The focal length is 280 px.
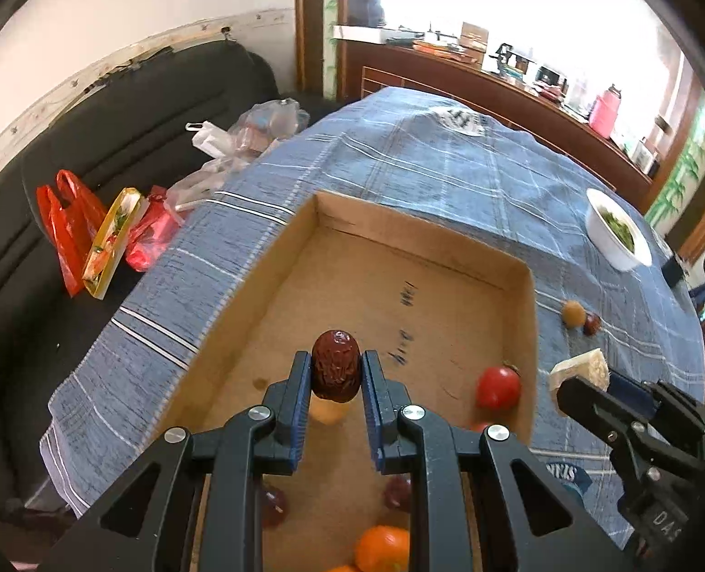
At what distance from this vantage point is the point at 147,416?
13.4 cm

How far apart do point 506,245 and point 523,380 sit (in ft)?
0.506

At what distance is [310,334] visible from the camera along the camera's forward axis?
0.642ft

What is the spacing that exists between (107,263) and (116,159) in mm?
386

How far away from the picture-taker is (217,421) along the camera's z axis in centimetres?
15.3

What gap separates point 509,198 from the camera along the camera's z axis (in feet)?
1.057

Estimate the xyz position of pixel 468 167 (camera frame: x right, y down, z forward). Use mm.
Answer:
(168, -170, 356)

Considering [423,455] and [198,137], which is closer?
[423,455]

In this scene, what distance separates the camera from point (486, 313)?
0.724 feet

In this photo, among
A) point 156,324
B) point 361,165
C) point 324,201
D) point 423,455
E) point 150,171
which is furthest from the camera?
point 150,171

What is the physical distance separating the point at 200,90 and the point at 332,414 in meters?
1.083

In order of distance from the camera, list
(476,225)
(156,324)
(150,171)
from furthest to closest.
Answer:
(150,171) > (476,225) > (156,324)

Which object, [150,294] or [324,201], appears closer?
[150,294]

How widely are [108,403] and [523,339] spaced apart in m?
0.314

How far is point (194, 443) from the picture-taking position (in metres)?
0.066

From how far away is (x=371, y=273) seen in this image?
232mm

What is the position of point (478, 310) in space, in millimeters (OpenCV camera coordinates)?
(107, 20, 221)

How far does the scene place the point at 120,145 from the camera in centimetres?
57.8

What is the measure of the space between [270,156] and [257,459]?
0.336 meters

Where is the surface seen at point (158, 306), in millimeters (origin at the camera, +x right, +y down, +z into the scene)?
(-150, 16, 181)

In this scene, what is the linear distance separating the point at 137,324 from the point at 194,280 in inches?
2.43

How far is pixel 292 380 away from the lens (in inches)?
3.83

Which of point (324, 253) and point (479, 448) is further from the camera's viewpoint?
point (324, 253)
